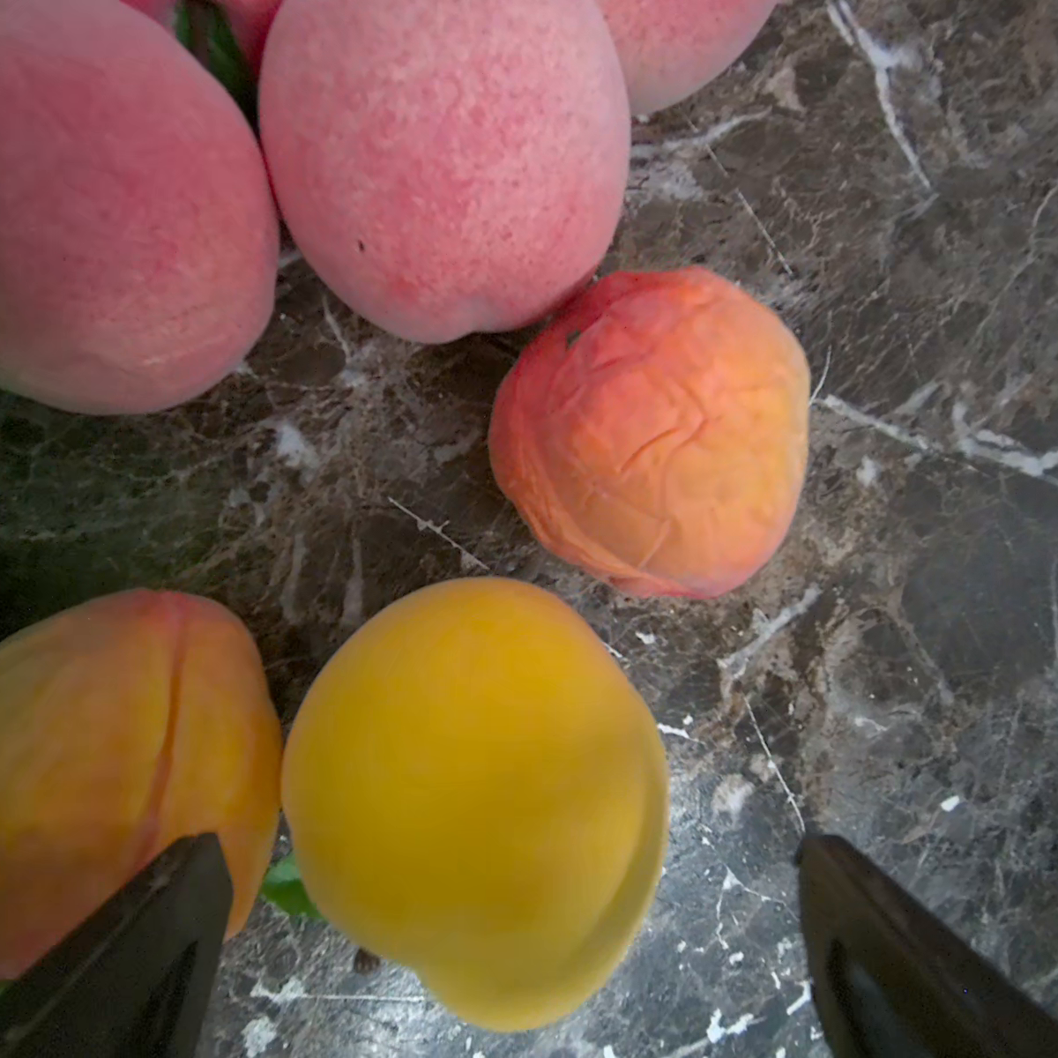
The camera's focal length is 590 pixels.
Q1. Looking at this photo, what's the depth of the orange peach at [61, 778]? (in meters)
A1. roughly 0.099 m

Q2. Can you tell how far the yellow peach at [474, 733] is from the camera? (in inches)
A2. roughly 4.0 in

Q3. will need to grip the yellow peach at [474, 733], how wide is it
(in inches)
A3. roughly 3.0 in

